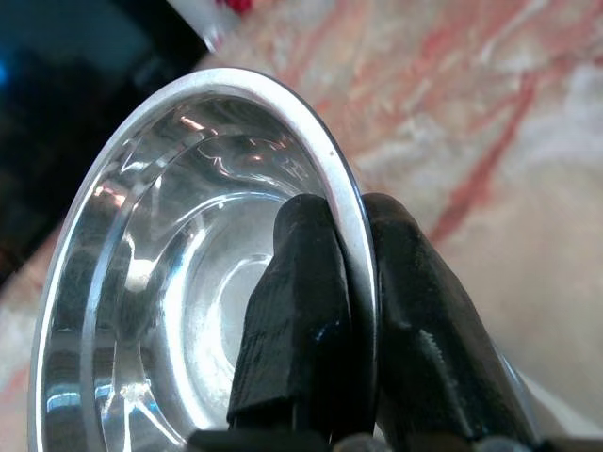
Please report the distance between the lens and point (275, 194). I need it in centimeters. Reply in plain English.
Point (275, 194) is at a depth of 13.6 centimeters.
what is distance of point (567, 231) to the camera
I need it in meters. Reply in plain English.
Measured from the camera, point (567, 231) is 0.189 meters away.
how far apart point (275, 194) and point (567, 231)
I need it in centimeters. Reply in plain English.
distance from point (275, 194) to point (567, 231) is roughly 15.2 centimeters
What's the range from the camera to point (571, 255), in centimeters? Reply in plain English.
The z-distance from the camera to point (571, 255) is 18.1 centimeters.
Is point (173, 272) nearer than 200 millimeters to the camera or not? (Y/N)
Y
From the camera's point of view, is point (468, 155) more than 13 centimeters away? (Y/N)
Y
